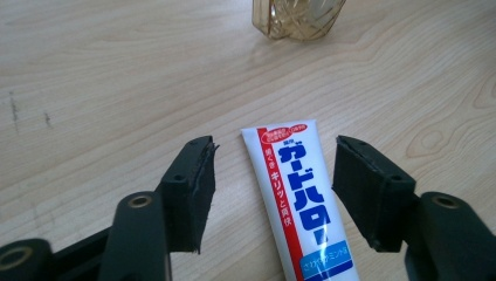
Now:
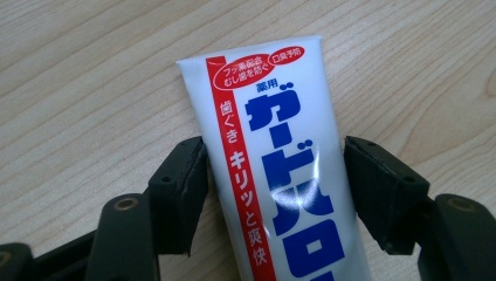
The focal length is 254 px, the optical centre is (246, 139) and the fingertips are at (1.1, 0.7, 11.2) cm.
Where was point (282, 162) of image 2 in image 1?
[298, 177]
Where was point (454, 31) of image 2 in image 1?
[386, 123]
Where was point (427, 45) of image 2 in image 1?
[372, 129]
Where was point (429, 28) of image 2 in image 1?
[373, 120]
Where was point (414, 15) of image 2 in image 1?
[364, 113]
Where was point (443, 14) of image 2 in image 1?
[379, 114]
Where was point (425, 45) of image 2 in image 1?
[371, 128]
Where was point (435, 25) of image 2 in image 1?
[376, 119]
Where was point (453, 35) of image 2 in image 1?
[386, 125]
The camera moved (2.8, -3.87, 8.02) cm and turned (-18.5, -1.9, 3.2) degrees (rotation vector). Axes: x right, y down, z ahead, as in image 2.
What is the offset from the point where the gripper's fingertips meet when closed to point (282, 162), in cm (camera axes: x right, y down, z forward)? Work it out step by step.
Same point in image 1: (298, 177)
Lens distortion: small
With the camera's turn undone = (298, 177) rotated by (18.5, 1.9, -3.2) degrees = (307, 91)
Disparity in y = 91 − 162 = -71 px
Pixels from centre = 91 − 139 = -48 px
Depth = (focal length × move down − pixels from centre × move ahead) / disparity = (254 × (-3.87) − (-48) × 8.02) / (-71) = (-982.98 − (-384.96)) / (-71) = -598.02 / (-71) = 8.4 cm
Right of the camera = (x − centre x) × depth / focal length = (282 − 246) × 8.4 / 254 = 1.2 cm
Down from the camera = (y − centre y) × depth / focal length = (162 − 139) × 8.4 / 254 = 0.8 cm
From the fingertips = (right, down, depth) − fingertips = (1.2, 0.8, 8.4) − (1.1, 0.7, 11.2) = (0.1, 0.1, -2.8) cm
If I closed now, would that point be between the fingertips? maybe
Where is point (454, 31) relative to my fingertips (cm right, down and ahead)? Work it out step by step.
Same point in image 1: (386, 123)
Lens distortion: small
With the camera's turn undone = (386, 123) rotated by (18.5, 1.9, -3.2) degrees = (406, 25)
Disparity in x = 406 − 454 = -48 px
Pixels from centre = 406 − 246 = 160 px
Depth = (focal length × move right − pixels from centre × move ahead) / disparity = (254 × 2.8 − 160 × 8.02) / (-48) = (711.2 − 1283.2) / (-48) = -572 / (-48) = 11.9 cm
Right of the camera ≈ 9.8 cm
Down from the camera ≈ -5.2 cm
From the fingertips = (right, down, depth) − fingertips = (9.8, -5.2, 11.9) − (1.1, 0.7, 11.2) = (8.7, -5.9, 0.7) cm
If I closed now, would that point be between the fingertips? no
